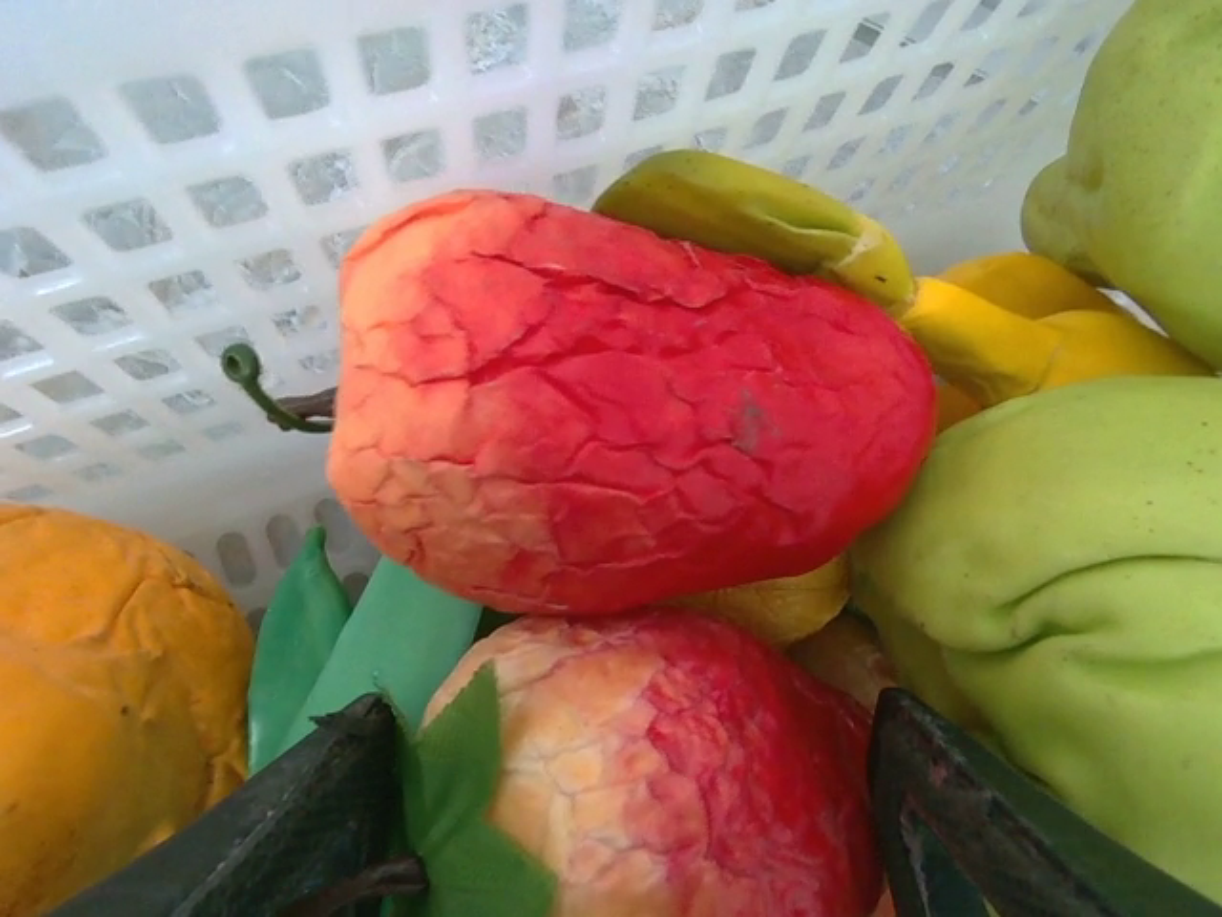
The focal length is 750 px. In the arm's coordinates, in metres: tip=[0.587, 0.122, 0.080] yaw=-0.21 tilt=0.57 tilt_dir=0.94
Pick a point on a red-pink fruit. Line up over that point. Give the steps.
Red-pink fruit: pixel (669, 765)
Going straight down, the gripper lands at: (634, 732)
Gap right in the picture ≈ -0.003 m
Gap up in the picture ≈ 0.003 m
Picture right, in the arm's axes = (cos(yaw), sin(yaw)) = (cos(-0.21), sin(-0.21)) = (0.978, -0.208)
Picture up, in the arm's axes = (-sin(yaw), cos(yaw)) = (0.208, 0.978)
Move = gap right * picture right + gap up * picture up = -0.003 * (0.978, -0.208) + 0.003 * (0.208, 0.978) = (-0.002, 0.004) m
Goal = tip + move = (0.587, 0.122) + (-0.002, 0.004) = (0.585, 0.126) m
Distance to move = sqrt((-0.002)^2 + 0.004^2) = 0.004 m
Lined up before the move (within 0.02 m)? 0.004 < 0.02, so yes
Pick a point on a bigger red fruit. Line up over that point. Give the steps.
Bigger red fruit: pixel (631, 402)
Going straight down, the gripper lands at: (634, 732)
Gap right in the picture ≈ -0.006 m
Gap up in the picture ≈ 0.039 m
Picture right, in the arm's axes = (cos(yaw), sin(yaw)) = (cos(-0.21), sin(-0.21)) = (0.978, -0.208)
Picture up, in the arm's axes = (-sin(yaw), cos(yaw)) = (0.208, 0.978)
Move = gap right * picture right + gap up * picture up = -0.006 * (0.978, -0.208) + 0.039 * (0.208, 0.978) = (0.002, 0.039) m
Goal = tip + move = (0.587, 0.122) + (0.002, 0.039) = (0.589, 0.161) m
Distance to move = sqrt(0.002^2 + 0.039^2) = 0.039 m
Lined up before the move (within 0.02 m)? 0.039 >= 0.02, so no
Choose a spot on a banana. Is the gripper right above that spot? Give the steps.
Banana: pixel (745, 211)
Going straight down, the gripper lands at: (634, 732)
Gap right in the picture ≈ 0.012 m
Gap up in the picture ≈ 0.064 m
Picture right, in the arm's axes = (cos(yaw), sin(yaw)) = (cos(-0.21), sin(-0.21)) = (0.978, -0.208)
Picture up, in the arm's axes = (-sin(yaw), cos(yaw)) = (0.208, 0.978)
Move = gap right * picture right + gap up * picture up = 0.012 * (0.978, -0.208) + 0.064 * (0.208, 0.978) = (0.025, 0.060) m
Goal = tip + move = (0.587, 0.122) + (0.025, 0.060) = (0.612, 0.182) m
Distance to move = sqrt(0.025^2 + 0.060^2) = 0.065 m
Lined up (within 0.02 m)? 0.065 >= 0.02, so no
